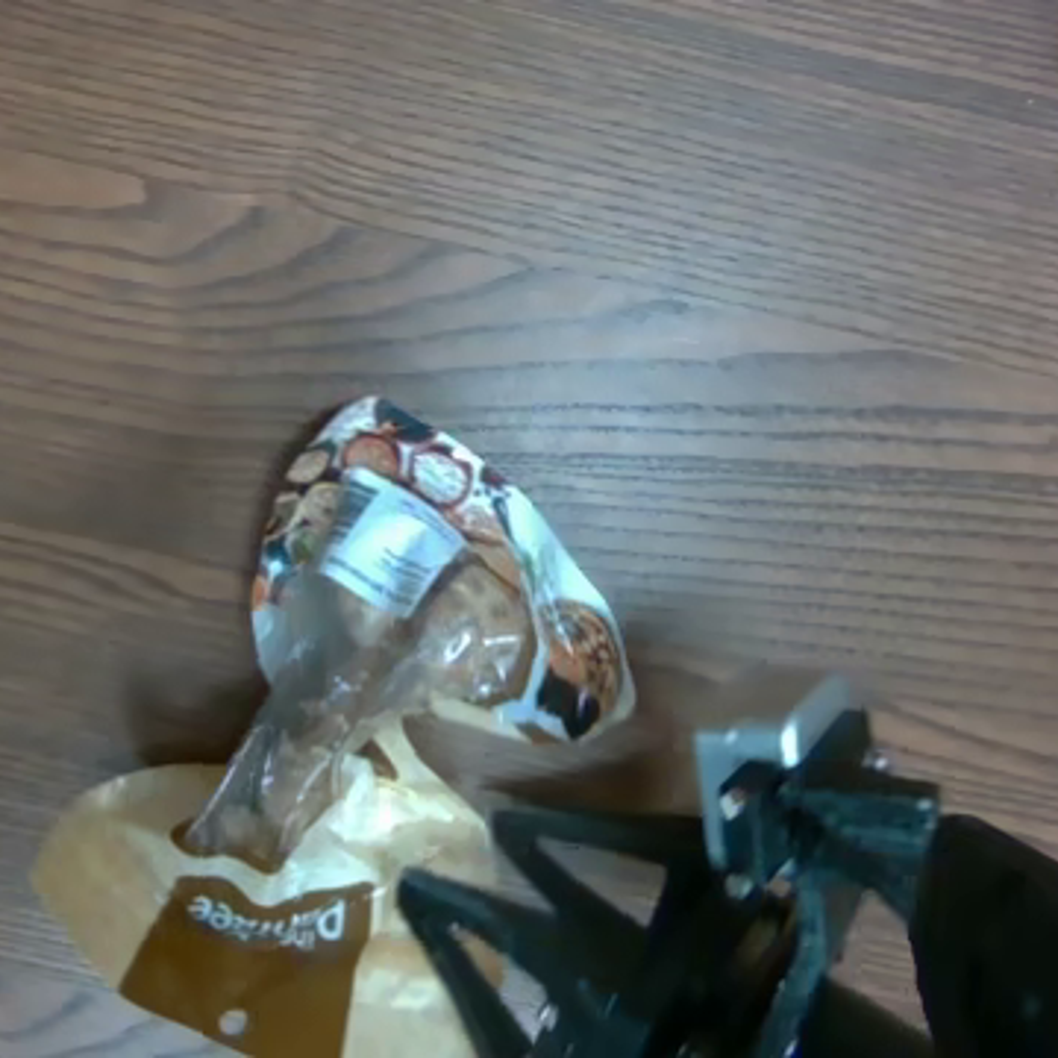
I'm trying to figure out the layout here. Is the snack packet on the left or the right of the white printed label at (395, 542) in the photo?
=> left
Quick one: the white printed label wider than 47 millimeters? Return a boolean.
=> false
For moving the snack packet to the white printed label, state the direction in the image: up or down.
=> up
